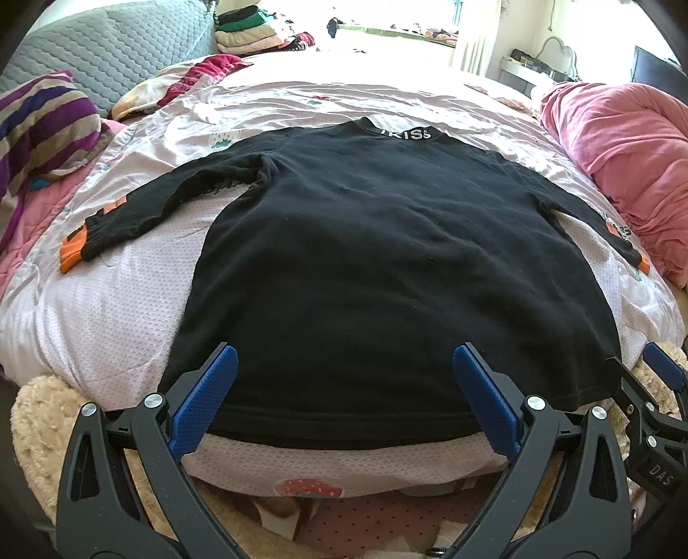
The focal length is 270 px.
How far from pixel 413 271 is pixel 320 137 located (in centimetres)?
28.3

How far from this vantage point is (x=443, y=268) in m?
0.21

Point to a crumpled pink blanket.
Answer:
[624,164]

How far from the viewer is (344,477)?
14.3 centimetres

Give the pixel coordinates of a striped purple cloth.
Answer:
(43, 125)

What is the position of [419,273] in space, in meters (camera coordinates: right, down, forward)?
(0.060, -0.001, 0.204)

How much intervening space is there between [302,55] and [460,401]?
167.7cm

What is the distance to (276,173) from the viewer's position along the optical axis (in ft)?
0.91

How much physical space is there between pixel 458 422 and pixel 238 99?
75.1cm

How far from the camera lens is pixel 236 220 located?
210 mm

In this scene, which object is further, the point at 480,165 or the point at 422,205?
the point at 480,165

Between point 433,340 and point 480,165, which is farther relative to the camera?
point 480,165

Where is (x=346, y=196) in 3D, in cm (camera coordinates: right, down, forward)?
(0.3, -8.3, 27.5)

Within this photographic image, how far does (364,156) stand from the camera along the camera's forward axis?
353 mm

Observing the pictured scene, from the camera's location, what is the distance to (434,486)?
149 mm

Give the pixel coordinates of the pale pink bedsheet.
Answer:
(108, 314)

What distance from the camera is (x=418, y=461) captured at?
14.5cm

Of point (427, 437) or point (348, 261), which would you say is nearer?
point (427, 437)

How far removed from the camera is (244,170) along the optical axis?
275mm

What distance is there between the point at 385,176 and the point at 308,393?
27.4cm
